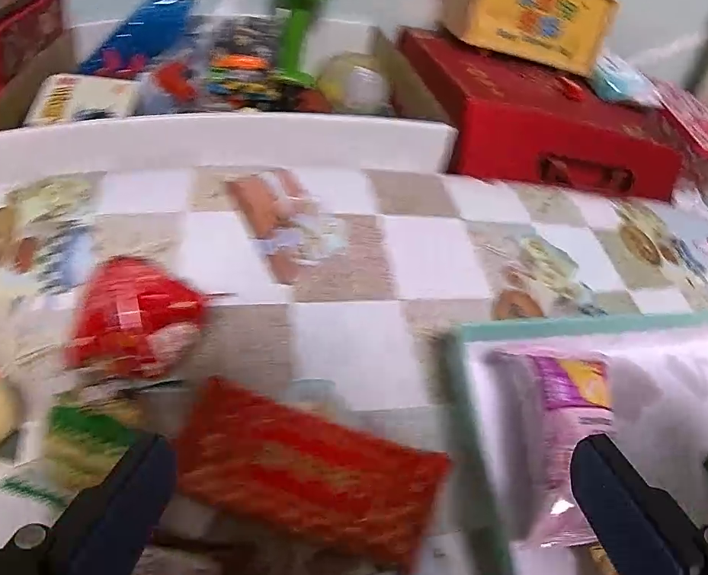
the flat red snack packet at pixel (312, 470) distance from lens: 18 cm
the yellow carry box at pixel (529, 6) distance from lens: 47 cm
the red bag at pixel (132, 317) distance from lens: 18 cm
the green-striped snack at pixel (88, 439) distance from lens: 16 cm
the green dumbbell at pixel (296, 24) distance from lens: 50 cm
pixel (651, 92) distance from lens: 50 cm
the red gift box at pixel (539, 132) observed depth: 43 cm
